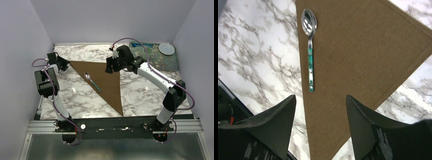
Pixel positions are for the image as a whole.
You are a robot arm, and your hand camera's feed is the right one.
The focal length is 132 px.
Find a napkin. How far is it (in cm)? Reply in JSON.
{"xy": [358, 60], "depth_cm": 31.8}
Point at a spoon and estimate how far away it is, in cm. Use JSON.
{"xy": [309, 50], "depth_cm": 34.7}
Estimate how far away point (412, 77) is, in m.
0.286
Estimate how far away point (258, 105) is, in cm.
42.5
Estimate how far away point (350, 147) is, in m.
0.336
